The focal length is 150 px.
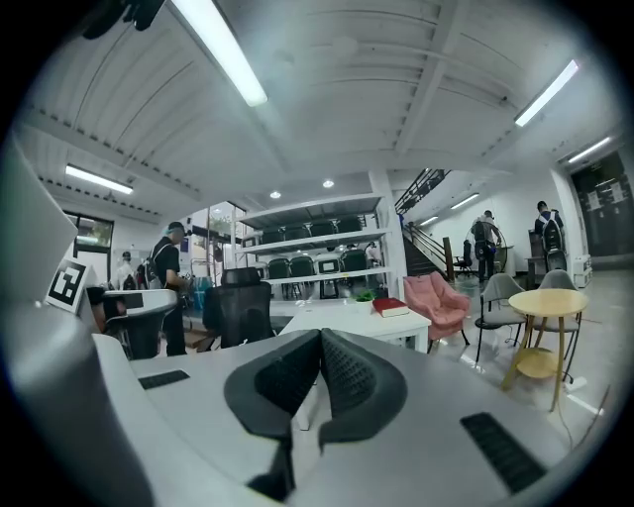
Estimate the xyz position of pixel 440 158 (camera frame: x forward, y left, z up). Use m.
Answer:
(2.070, -2.233, 1.771)

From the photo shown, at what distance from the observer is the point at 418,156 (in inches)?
83.88

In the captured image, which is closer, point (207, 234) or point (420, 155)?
point (420, 155)

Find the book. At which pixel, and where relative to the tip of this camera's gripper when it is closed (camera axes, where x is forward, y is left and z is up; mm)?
(390, 306), offset (794, -468, -289)

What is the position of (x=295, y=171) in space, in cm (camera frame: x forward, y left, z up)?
(247.9, 43.5, 147.4)

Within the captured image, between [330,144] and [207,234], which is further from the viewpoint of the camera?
[207,234]

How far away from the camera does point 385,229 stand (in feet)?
5.25

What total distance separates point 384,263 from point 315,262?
1040 mm

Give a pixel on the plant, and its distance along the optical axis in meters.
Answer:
[369,294], 0.931 meters

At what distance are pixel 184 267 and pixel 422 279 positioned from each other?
5.94 metres

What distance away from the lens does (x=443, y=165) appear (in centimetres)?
210.5

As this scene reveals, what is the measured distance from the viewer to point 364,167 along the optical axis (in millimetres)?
2328

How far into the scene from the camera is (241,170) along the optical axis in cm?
233.5

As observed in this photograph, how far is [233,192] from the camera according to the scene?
2706 mm

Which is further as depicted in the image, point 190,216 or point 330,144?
point 190,216

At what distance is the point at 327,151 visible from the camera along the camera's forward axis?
7.210ft

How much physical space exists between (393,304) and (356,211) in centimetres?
156.3

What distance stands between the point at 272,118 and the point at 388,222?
6.361ft

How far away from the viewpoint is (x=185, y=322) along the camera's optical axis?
252.6 cm
